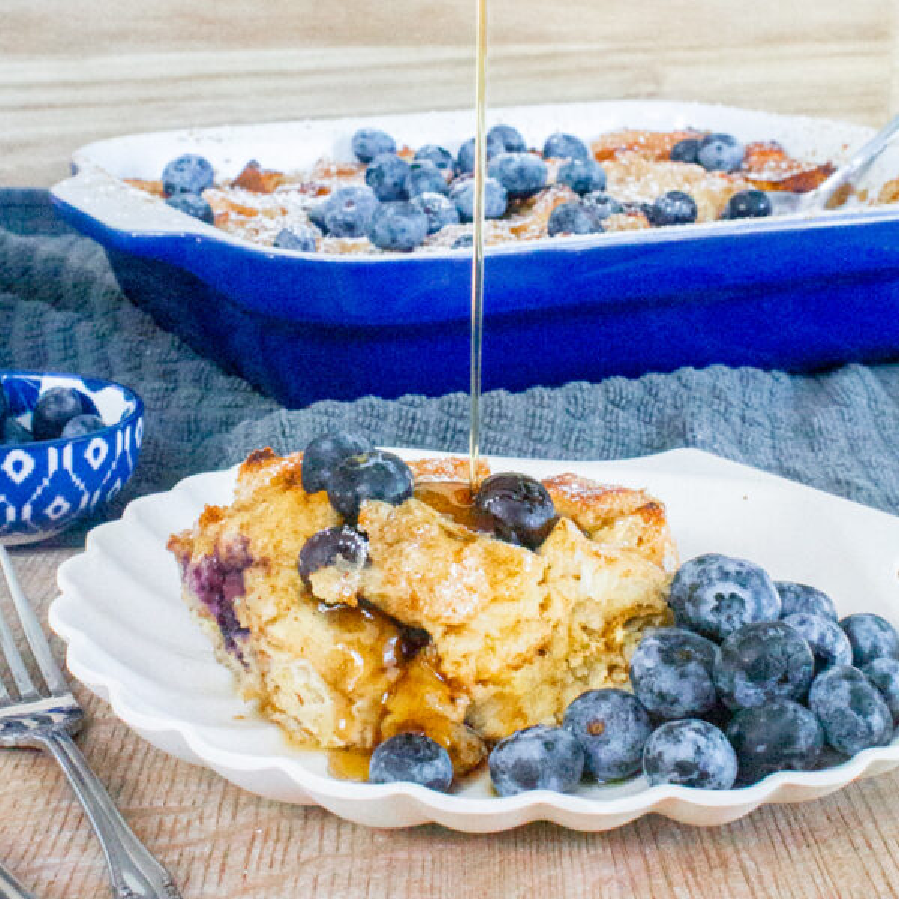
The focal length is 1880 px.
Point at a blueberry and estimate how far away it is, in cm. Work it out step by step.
Pixel: (722, 595)
Endpoints: (670, 594), (779, 598)
Apparent span = sqrt((779 - 670)^2 + (598 - 594)^2) = 109 px
Physical span ≈ 1.8 cm
Distance = focal length * physical span / apparent span = 1880 * 1.8 / 109 = 31.0 cm
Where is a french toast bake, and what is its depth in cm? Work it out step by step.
Pixel: (517, 210)
Endpoints: (134, 186), (829, 168)
Apparent span = sqrt((829 - 134)^2 + (186 - 168)^2) = 695 px
Physical span ≈ 19.1 cm
Distance = focal length * physical span / apparent span = 1880 * 19.1 / 695 = 51.7 cm
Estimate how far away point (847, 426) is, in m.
0.438
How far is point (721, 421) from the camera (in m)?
0.431
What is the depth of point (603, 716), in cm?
29.8
